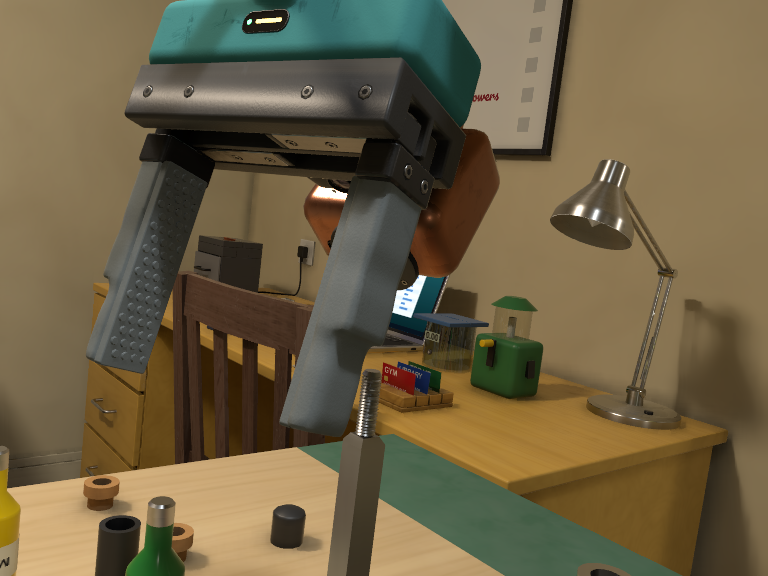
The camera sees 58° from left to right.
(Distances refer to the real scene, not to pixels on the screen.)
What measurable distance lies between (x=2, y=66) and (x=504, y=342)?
1772 mm

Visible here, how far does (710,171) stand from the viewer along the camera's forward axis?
1336 millimetres

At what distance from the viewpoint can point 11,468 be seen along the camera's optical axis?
2.292m

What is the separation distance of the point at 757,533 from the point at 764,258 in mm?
497

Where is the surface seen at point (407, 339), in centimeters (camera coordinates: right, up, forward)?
(5.9, -12.8, 173.1)

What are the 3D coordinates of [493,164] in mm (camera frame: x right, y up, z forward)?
(47, 53, 301)

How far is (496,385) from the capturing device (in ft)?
4.360

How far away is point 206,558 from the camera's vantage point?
0.545 meters

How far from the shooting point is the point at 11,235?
2193mm

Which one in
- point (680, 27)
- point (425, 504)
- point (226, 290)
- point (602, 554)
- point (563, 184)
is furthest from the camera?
point (563, 184)

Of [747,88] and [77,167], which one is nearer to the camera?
[747,88]

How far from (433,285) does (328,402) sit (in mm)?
1544

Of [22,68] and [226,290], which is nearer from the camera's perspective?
[226,290]

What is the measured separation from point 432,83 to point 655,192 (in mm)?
1338

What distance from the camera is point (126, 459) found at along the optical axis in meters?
1.920

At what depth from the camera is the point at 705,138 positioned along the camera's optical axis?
1.345 m

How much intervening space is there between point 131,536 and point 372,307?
1.039 feet

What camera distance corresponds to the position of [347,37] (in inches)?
7.93

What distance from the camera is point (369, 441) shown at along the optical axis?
10.68 inches

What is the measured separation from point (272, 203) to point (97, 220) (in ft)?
1.997

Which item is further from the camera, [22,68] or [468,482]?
[22,68]

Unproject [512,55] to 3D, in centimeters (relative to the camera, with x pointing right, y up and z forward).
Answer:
(31.5, 57.1, 170.5)

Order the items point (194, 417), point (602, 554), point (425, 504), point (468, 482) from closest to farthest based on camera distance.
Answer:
1. point (602, 554)
2. point (425, 504)
3. point (468, 482)
4. point (194, 417)
